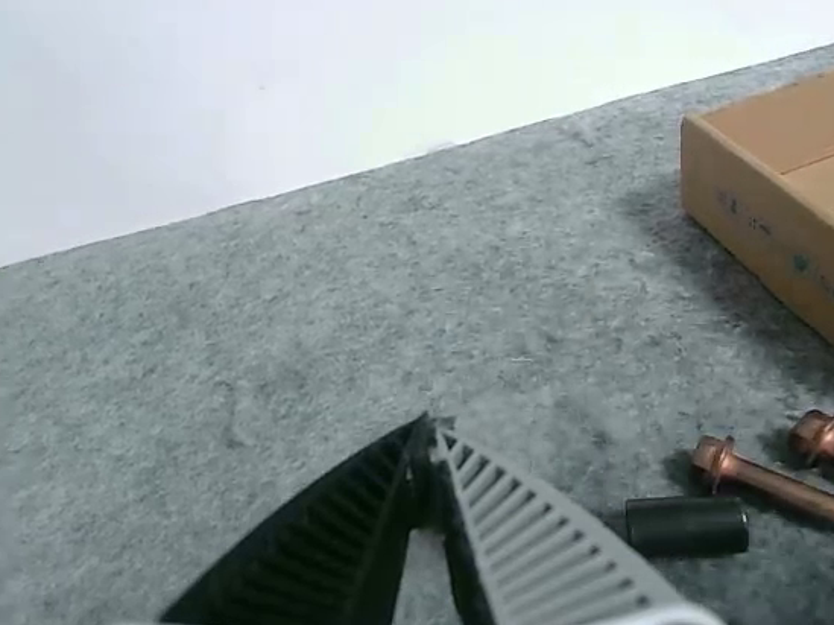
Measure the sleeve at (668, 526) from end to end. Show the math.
Physical size ≈ 3.4 cm
Edge pixels: (625, 526), (748, 526)
Size in the image = 748 - 625 = 123 px
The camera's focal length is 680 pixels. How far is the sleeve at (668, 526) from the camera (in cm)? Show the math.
Depth = focal length * physical size / size in the image = 680 * 3.4 / 123 = 18.8 cm
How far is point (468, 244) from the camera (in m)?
0.361
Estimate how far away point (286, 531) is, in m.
0.100
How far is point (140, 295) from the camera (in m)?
0.392
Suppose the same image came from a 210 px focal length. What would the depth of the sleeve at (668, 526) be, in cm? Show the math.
Depth = focal length * physical size / size in the image = 210 * 3.4 / 123 = 5.8 cm
